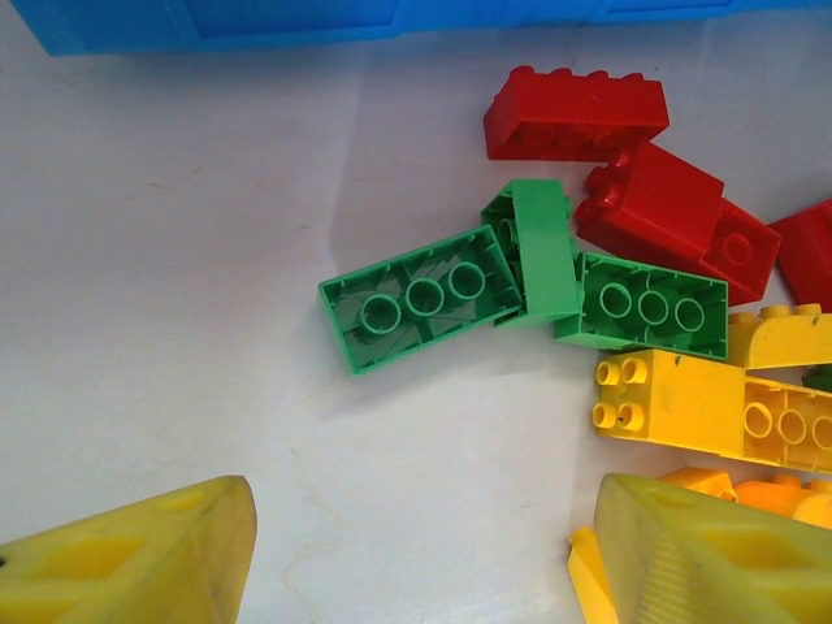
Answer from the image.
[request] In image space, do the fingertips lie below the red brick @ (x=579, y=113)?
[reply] Yes.
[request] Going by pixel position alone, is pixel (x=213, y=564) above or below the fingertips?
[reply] Below.
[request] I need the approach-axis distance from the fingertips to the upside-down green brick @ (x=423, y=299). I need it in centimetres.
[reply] 9.0 cm.
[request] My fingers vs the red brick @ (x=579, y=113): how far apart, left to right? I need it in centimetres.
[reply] Right: 5.7 cm.
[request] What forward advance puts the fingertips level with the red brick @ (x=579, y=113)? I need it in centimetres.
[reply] 13.0 cm.
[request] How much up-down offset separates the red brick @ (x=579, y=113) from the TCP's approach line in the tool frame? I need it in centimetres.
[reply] Up: 5.6 cm.
